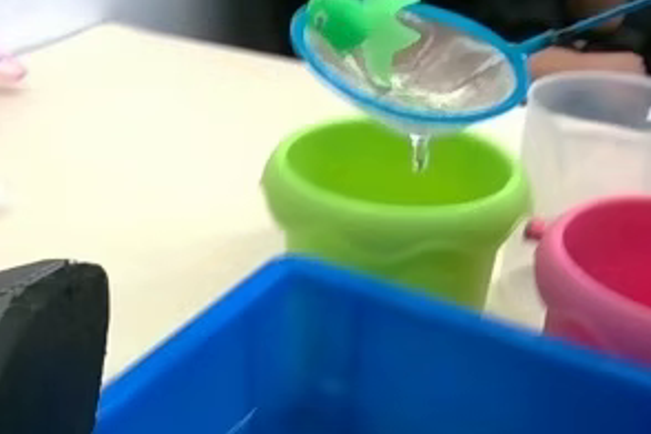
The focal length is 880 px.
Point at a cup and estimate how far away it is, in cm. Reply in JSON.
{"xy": [353, 204], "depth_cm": 34.3}
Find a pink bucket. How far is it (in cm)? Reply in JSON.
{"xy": [612, 260], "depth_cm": 36.1}
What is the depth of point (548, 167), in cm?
43.1
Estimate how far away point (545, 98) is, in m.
0.445
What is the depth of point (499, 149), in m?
0.403
